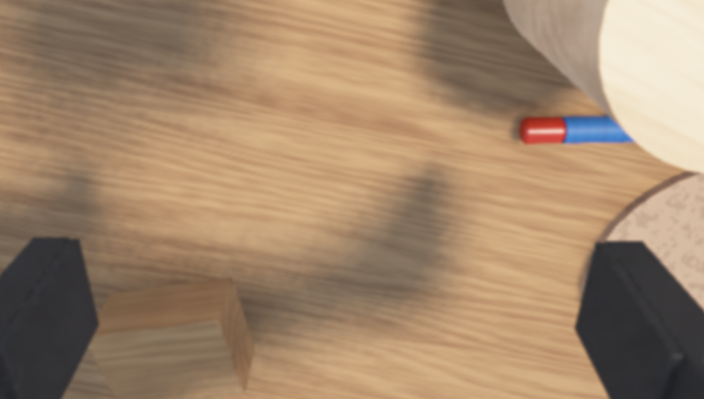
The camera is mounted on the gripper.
<question>The block near (175, 344) is how far from the point at (284, 108)? Report lengths in millimeters. Answer in a sentence.</question>
<answer>The segment joining the point at (284, 108) and the block near (175, 344) has a length of 89 mm.</answer>
<question>The point at (138, 84) is how far from the point at (311, 368)? Report lengths in millimeters. Answer in a sentence.</question>
<answer>The segment joining the point at (311, 368) and the point at (138, 84) has a length of 130 mm.</answer>
<question>The point at (260, 171) is how far from the point at (225, 98)? Report lengths in millimeters. Answer in a sentence.</question>
<answer>The segment joining the point at (225, 98) and the point at (260, 171) has a length of 28 mm.</answer>
<question>The point at (525, 135) is how far from the point at (563, 114)? Report lengths in millimeters. Answer in a sentence.</question>
<answer>The segment joining the point at (563, 114) and the point at (525, 135) has a length of 16 mm.</answer>
<question>How much distance separates the camera from the block near (175, 344)? Report lengths in millimeters. Answer in a sentence.</question>
<answer>The distance between the lens and the block near (175, 344) is 203 mm.</answer>
